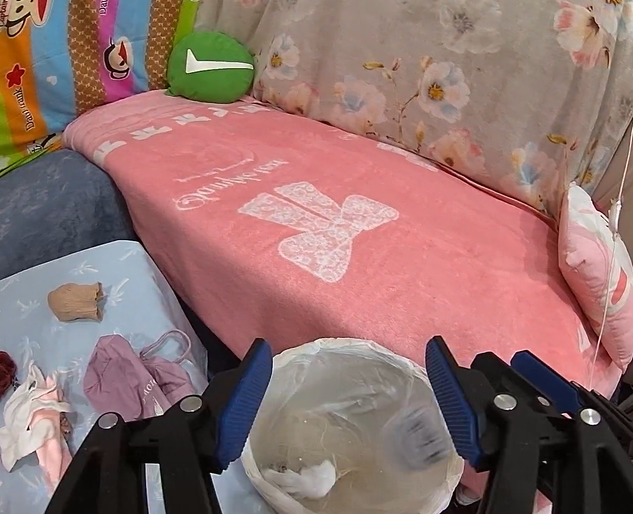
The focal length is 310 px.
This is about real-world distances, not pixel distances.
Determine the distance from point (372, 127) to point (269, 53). 47.9 centimetres
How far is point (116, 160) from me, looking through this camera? 59.2 centimetres
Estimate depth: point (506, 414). 6.4 centimetres
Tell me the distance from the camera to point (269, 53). 93.8 centimetres
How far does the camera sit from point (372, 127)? 92.3 centimetres
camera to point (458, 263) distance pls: 51.2 centimetres
